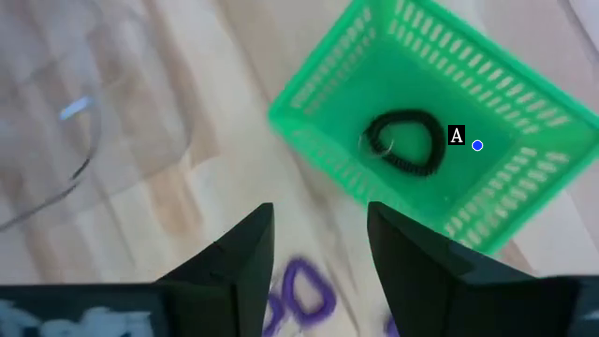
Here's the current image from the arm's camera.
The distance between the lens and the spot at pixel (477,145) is 21.3 centimetres.
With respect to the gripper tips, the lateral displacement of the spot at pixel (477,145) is 11.6 centimetres right.
